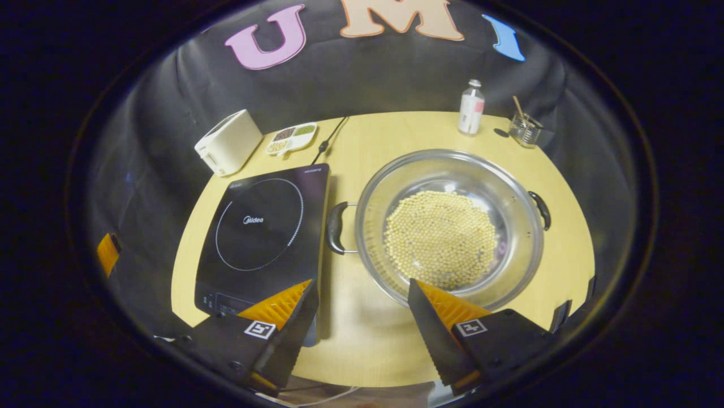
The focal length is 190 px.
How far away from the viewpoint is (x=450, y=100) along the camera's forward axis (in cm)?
45.1

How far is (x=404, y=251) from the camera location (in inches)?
10.09

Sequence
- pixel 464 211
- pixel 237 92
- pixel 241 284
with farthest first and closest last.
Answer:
pixel 237 92, pixel 464 211, pixel 241 284

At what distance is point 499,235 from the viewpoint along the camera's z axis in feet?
0.762

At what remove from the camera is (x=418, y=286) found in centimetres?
12.8

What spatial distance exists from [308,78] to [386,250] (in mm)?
558

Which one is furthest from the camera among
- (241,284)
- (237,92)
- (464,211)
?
(237,92)

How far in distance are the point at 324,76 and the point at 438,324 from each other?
617 mm

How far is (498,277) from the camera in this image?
18.8 cm

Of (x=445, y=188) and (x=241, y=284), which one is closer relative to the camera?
(x=241, y=284)

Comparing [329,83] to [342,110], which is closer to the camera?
[329,83]

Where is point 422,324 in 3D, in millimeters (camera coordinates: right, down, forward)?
(42, 91, 96)

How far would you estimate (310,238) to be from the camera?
0.243m

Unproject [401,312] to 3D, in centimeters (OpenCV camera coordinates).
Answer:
(5.4, 16.4, 21.0)

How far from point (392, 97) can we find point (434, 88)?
144 mm

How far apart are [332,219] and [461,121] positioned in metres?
0.440

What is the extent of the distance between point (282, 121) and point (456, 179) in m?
0.582

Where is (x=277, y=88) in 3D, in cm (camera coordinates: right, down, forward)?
(-26.8, -42.7, 40.0)

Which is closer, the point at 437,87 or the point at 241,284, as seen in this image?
the point at 241,284

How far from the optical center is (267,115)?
0.488 metres

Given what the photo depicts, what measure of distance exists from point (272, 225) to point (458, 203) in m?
0.312

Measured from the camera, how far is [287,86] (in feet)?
1.322

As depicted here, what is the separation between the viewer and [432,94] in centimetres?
44.0
